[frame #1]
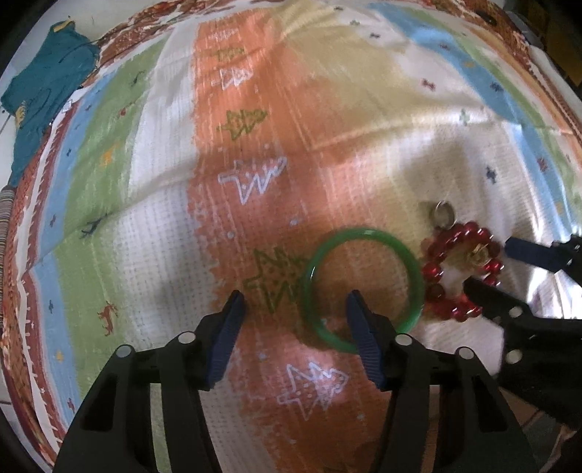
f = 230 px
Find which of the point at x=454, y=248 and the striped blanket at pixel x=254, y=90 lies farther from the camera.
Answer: the striped blanket at pixel x=254, y=90
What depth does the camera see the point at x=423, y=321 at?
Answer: 11.2 cm
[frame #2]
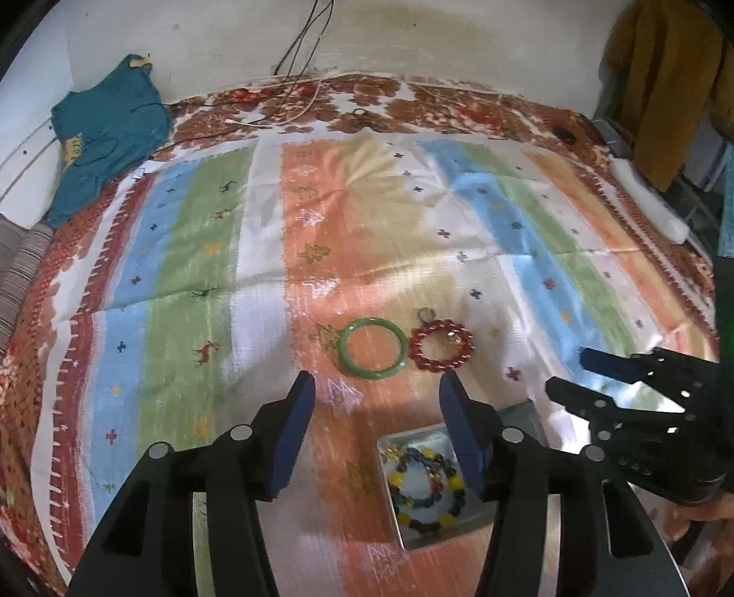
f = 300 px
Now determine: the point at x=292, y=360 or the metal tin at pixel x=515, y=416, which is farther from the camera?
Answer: the point at x=292, y=360
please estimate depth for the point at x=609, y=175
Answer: 73.0 cm
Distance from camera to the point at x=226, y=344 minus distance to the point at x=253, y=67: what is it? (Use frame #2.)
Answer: -38.2 cm
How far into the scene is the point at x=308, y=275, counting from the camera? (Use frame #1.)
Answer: 12.4 cm
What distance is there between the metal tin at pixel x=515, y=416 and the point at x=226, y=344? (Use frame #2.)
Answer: 28.8 cm
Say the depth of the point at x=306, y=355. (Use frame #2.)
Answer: 28.9 cm
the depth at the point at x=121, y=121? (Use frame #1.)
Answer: 18.0 cm
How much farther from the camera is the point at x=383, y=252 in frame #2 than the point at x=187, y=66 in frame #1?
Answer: 18.6 cm
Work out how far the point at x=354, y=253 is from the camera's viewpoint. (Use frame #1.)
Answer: 12.6 cm
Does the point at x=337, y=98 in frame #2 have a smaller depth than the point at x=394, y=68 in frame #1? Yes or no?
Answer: no
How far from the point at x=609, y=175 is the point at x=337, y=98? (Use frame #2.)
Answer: 97.5 cm
